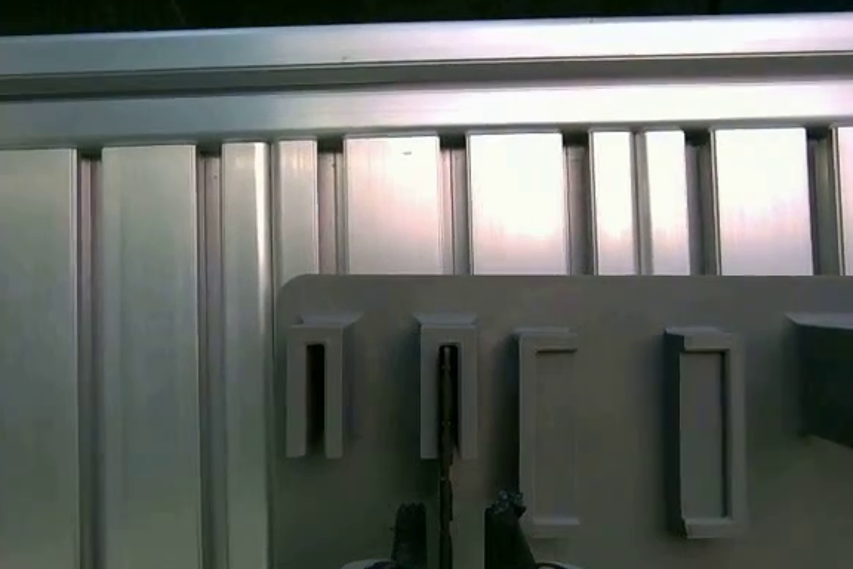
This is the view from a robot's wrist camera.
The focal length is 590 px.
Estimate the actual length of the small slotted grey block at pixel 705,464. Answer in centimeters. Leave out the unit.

6

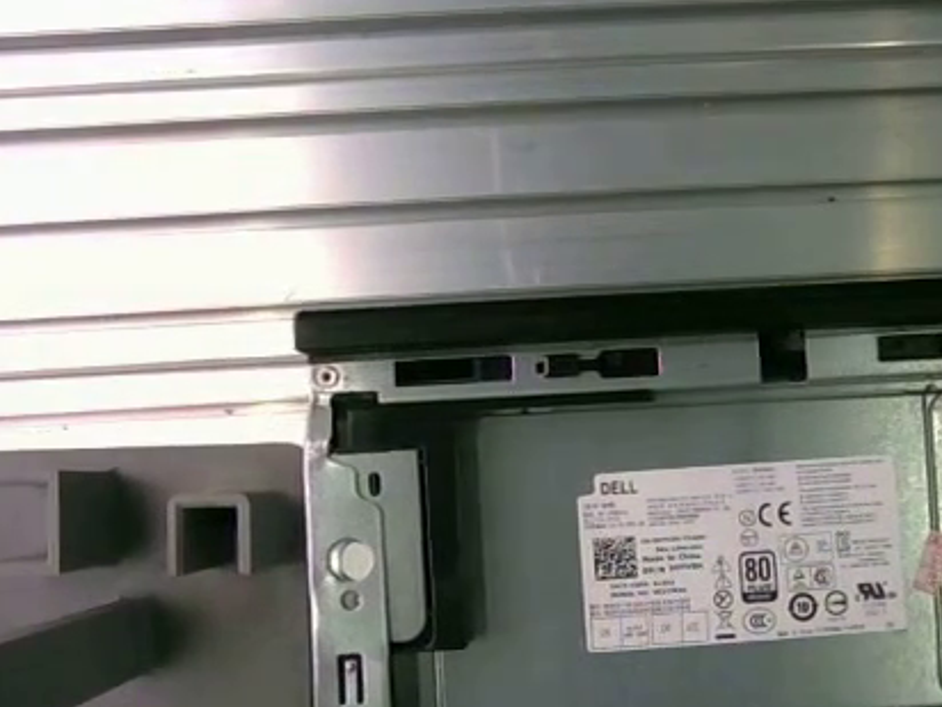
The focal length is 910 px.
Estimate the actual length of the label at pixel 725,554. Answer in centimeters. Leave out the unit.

8

